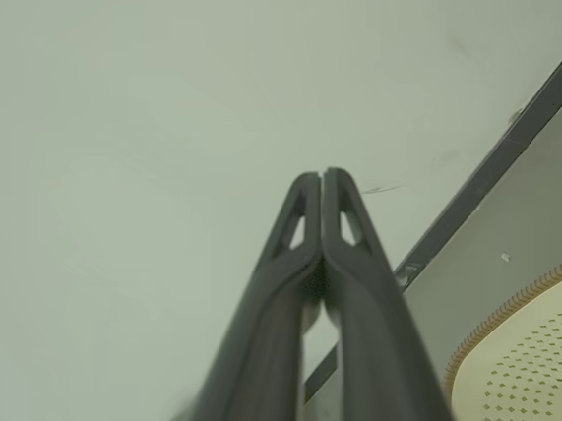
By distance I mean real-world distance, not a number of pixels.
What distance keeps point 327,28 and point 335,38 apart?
0.055ft

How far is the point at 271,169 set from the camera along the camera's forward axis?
2.197 ft

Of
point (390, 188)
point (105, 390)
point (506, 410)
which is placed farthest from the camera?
point (105, 390)

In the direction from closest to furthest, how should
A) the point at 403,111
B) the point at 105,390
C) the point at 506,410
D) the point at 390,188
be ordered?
the point at 506,410 < the point at 403,111 < the point at 390,188 < the point at 105,390

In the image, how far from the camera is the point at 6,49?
517mm

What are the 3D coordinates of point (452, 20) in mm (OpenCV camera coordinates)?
(188, -207, 511)

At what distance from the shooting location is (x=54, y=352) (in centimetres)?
101.4

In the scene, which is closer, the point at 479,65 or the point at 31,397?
the point at 479,65

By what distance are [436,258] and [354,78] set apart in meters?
0.382

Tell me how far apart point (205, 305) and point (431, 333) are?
1.304ft

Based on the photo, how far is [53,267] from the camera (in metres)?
0.806

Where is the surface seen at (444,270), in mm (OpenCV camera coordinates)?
(263, 95, 784)

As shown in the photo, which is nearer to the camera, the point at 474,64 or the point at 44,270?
the point at 474,64

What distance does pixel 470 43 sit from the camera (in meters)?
0.534

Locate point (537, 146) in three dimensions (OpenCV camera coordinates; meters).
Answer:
(0.341, -0.085, 0.629)

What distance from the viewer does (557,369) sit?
0.513m

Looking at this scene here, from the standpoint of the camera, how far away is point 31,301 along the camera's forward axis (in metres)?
0.872

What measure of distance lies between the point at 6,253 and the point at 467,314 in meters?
0.702

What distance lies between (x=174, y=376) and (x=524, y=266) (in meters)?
0.792

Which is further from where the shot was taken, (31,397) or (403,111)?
(31,397)

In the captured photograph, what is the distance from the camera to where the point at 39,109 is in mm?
577

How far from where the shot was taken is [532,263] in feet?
1.998

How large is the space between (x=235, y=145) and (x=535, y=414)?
463 millimetres
